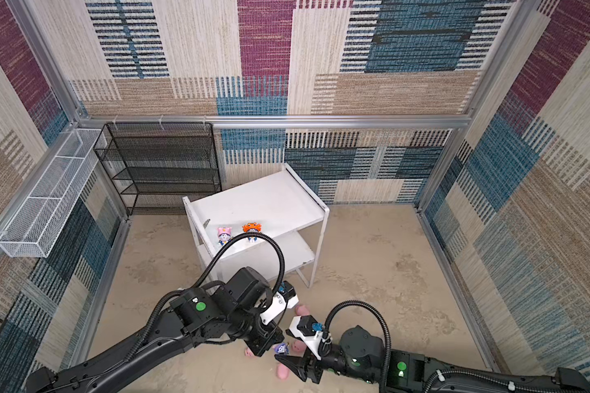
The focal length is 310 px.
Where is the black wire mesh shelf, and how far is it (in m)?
(154, 167), 1.120 m
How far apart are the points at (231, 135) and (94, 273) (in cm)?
65.9
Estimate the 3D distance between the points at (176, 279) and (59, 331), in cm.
34.9
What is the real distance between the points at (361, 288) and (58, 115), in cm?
104.7
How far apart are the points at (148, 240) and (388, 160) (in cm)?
92.2
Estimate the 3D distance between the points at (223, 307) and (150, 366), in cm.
14.2
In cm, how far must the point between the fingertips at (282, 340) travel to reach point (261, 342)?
10.5
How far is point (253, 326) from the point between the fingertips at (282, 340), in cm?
13.3
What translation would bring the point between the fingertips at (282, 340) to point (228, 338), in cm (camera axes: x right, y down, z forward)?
-10.9, -3.2, -8.8
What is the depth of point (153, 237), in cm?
115.8
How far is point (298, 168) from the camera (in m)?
1.139
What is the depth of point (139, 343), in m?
0.448
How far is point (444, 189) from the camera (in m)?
1.130
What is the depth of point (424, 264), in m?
1.063
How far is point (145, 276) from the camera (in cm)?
104.7
